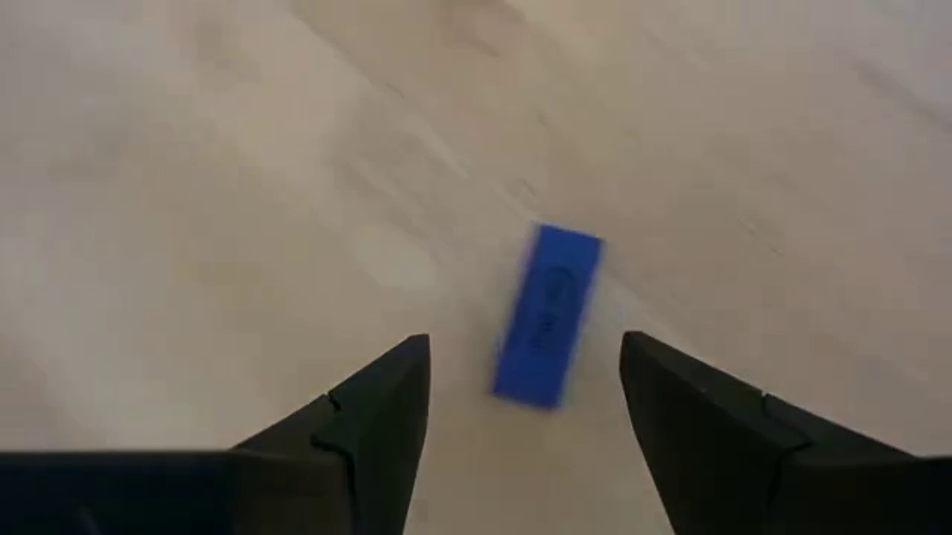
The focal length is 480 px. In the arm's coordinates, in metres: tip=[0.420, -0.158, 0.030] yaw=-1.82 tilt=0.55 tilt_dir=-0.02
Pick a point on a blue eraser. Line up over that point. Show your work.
Blue eraser: at (546, 314)
Spot straight below the gripper: (529, 352)
Offset right in the picture ≈ 0.006 m
Offset up in the picture ≈ 0.011 m
Picture right, in the arm's axes = (cos(yaw), sin(yaw)) = (cos(-1.82), sin(-1.82)) = (-0.247, -0.969)
Picture up, in the arm's axes = (-sin(yaw), cos(yaw)) = (0.969, -0.247)
Move = offset right × picture right + offset up × picture up = 0.006 × (-0.247, -0.969) + 0.011 × (0.969, -0.247) = (0.009, -0.009) m
Target = tip + move = (0.420, -0.158) + (0.009, -0.009) = (0.429, -0.167) m
Distance to move = √(0.009² + (-0.009)²) = 0.013 m
Lined up before the move (within 0.02 m)? 0.013 < 0.02, so yes
